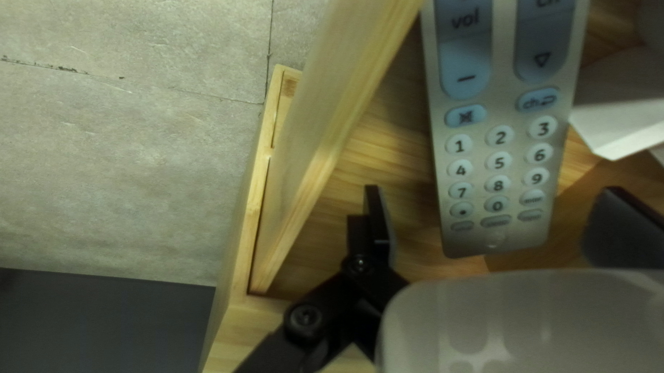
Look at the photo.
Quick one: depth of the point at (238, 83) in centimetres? About 25 cm.
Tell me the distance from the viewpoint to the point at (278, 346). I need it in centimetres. About 9 cm.
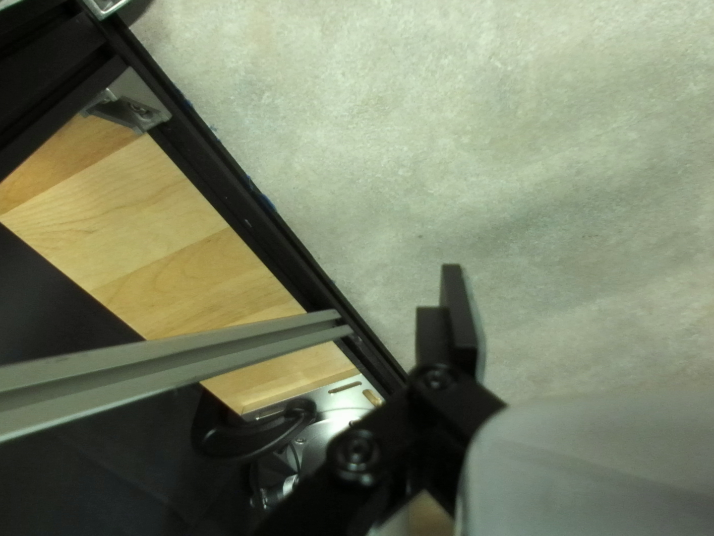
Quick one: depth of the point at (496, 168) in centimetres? About 30 cm.
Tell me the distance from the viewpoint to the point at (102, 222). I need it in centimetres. About 34 cm.
